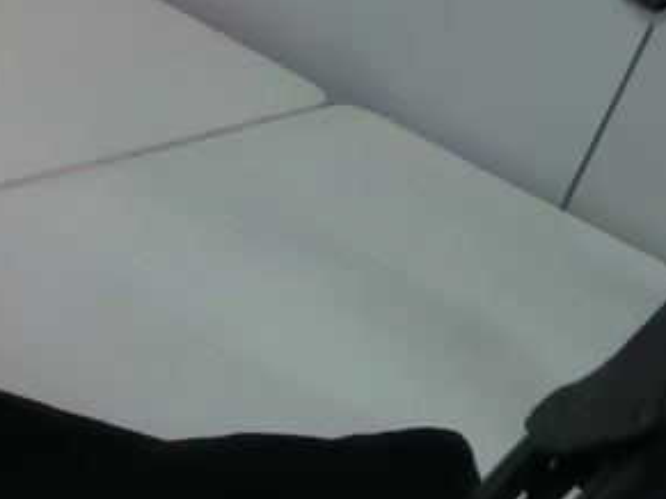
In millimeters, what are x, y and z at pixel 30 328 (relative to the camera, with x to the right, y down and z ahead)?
(-107, 28, 498)

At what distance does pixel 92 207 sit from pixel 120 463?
0.662 ft

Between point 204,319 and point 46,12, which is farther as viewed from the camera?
point 46,12

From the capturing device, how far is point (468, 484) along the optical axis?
0.485 m

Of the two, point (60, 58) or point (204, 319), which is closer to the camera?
point (204, 319)

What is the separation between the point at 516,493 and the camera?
0.443 m

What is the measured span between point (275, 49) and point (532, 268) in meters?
0.269

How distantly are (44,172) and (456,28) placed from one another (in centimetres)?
33.7

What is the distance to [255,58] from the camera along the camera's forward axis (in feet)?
2.934

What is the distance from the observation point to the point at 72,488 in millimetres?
408

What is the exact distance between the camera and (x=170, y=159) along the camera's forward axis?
690 millimetres

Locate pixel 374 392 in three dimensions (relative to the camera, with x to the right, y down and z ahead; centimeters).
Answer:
(1.6, 5.7, 55.1)

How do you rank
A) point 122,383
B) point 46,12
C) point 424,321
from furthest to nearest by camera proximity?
point 46,12 → point 424,321 → point 122,383

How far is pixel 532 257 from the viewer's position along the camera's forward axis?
2.500 feet

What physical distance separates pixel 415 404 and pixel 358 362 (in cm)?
3.1

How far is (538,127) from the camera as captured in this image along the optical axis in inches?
33.93

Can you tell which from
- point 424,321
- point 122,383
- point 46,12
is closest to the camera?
point 122,383

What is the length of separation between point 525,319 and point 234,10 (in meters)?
0.352

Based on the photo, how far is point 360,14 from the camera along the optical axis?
89.2 centimetres

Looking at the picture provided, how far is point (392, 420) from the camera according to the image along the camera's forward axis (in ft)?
1.764

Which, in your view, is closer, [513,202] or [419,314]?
[419,314]

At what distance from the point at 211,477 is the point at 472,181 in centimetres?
43.7

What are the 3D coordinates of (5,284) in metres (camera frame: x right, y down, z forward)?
(-0.120, 0.013, 0.518)
